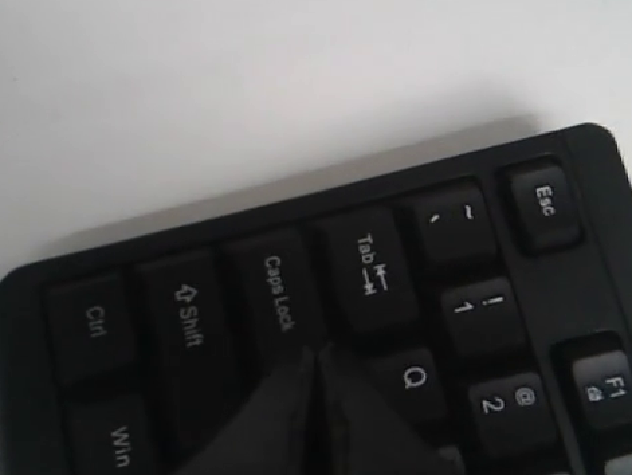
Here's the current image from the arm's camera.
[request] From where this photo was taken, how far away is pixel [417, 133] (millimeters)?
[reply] Its depth is about 160 mm.
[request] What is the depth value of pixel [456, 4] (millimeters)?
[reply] Close to 166 mm.
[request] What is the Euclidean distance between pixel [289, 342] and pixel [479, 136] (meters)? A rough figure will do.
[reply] I'd say 0.07 m.
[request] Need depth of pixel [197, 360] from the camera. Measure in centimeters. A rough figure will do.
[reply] Pixel [197, 360] sits about 13 cm away.
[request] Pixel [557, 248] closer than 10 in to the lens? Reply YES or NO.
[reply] YES
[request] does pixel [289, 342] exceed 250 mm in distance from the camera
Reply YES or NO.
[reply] NO
